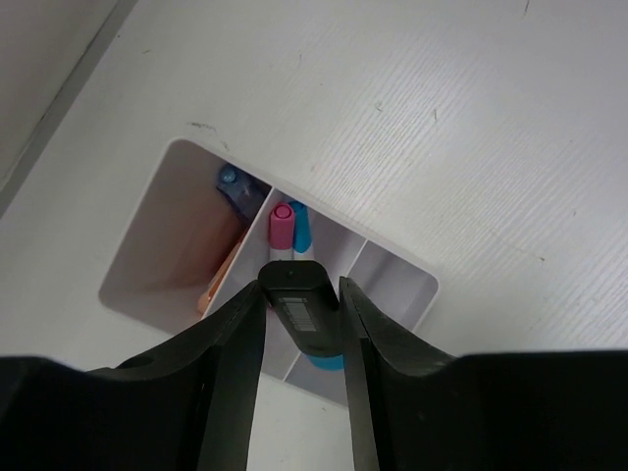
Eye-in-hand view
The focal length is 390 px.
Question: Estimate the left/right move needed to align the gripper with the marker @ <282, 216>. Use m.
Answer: 0.012 meters left

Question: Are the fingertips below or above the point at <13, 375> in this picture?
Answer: above

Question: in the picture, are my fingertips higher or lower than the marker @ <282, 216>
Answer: lower

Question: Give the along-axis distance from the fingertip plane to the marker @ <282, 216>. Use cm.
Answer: ~5.7 centimeters

